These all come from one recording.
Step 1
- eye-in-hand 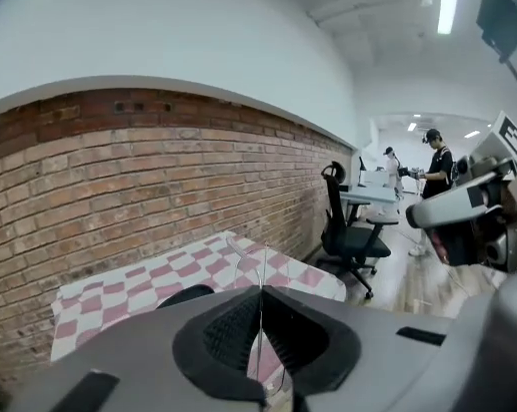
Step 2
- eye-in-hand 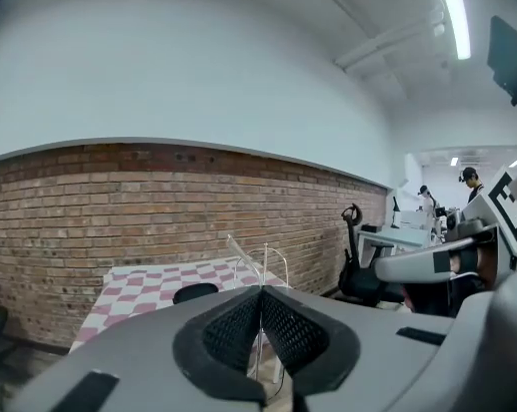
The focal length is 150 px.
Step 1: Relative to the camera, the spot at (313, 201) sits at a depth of 154.6 cm.
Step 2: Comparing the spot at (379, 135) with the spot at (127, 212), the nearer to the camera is the spot at (127, 212).
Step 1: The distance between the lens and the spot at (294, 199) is 127.3 cm.
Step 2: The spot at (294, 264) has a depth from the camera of 122.8 cm.
